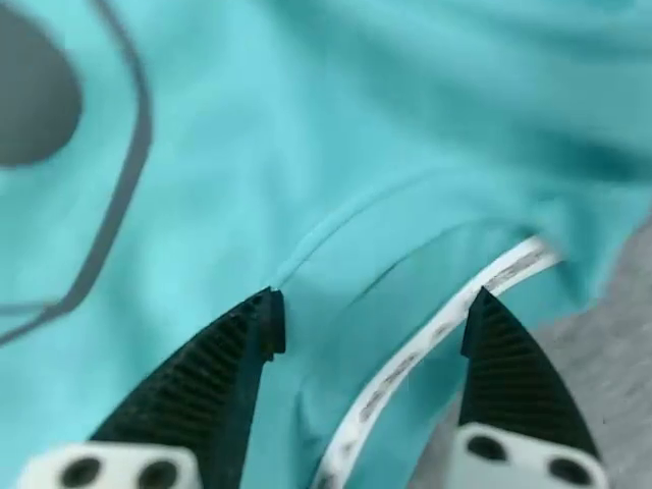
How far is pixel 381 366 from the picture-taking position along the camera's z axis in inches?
5.35

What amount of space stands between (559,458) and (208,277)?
0.092 m

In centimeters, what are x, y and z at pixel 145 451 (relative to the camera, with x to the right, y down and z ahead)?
(-2.8, 3.5, 7.5)

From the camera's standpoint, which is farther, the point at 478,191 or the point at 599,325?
the point at 599,325

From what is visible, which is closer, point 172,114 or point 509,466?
point 509,466

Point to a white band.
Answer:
(439, 326)

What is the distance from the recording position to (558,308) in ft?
0.446

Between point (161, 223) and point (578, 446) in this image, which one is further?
point (161, 223)

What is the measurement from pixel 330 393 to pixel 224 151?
0.076 m

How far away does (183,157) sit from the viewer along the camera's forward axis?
0.397ft

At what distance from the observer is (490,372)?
9.4cm

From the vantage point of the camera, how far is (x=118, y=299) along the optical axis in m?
0.128

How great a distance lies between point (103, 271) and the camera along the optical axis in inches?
4.96

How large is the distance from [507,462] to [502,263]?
6.8cm

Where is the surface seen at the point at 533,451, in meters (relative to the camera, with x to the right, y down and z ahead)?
(0.034, 0.034, 0.074)

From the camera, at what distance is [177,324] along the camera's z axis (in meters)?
0.130

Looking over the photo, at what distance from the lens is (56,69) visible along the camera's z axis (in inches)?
4.40

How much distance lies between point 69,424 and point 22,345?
2.6 cm
